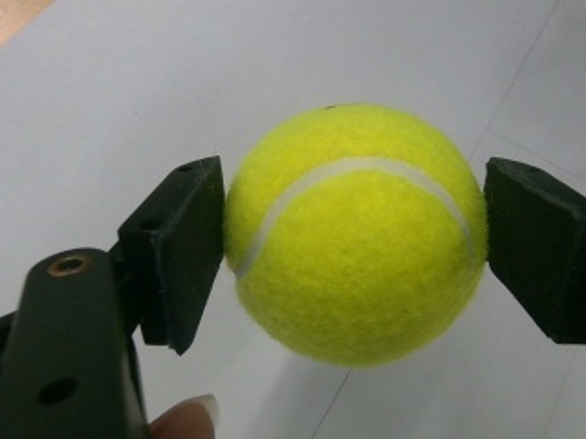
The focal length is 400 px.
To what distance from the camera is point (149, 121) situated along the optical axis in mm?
250

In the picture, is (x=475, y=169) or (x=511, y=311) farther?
(x=475, y=169)

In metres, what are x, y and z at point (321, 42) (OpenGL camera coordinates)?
(0.020, 0.119, -0.267)

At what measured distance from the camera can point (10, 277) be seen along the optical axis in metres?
0.220

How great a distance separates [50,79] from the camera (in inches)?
10.54

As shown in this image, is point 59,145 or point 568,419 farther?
point 59,145

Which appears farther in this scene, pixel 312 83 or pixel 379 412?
pixel 312 83

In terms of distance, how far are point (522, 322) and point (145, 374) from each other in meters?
0.189

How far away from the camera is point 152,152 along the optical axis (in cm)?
24.2

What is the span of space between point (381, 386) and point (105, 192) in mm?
183

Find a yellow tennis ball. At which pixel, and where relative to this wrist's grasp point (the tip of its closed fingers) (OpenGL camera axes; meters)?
(356, 235), offset (-0.003, -0.007, 0.037)

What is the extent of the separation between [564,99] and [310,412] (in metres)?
0.244

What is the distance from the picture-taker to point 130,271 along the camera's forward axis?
3.01 inches

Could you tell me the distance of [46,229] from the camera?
22.9 centimetres

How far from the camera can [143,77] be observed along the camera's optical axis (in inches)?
10.37

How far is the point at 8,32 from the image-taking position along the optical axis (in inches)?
12.74

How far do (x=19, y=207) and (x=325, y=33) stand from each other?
21.5cm

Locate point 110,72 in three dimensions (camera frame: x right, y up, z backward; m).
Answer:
(-0.117, 0.095, -0.267)
